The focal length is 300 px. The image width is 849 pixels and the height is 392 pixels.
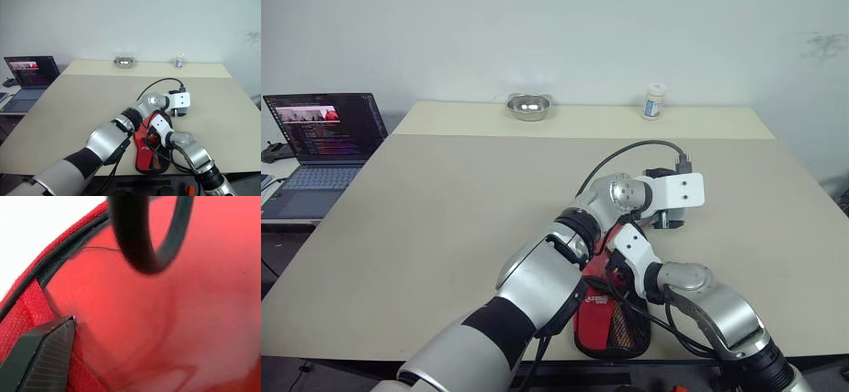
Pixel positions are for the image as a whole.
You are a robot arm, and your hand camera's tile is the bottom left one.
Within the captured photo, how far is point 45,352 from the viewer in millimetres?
75

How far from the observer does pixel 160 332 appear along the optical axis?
0.101 meters

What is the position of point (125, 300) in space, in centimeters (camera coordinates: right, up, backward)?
(-0.2, -0.2, -10.6)

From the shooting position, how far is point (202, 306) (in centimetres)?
10.5

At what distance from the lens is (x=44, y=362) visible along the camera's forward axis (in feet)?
0.243

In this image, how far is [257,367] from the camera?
0.094 meters

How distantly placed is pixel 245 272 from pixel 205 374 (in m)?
0.041

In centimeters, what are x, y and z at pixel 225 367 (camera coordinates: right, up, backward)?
(3.1, -2.4, -9.5)

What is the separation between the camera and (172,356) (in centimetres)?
9.7

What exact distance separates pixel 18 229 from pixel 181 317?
9.0 centimetres

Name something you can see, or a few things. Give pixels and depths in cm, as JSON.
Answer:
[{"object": "table tennis paddle", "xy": [225, 294], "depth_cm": 10.6}]

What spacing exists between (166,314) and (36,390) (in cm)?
5.1

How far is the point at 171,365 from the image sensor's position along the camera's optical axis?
3.77 inches

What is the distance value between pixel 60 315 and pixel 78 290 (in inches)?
0.43

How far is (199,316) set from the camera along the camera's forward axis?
103mm
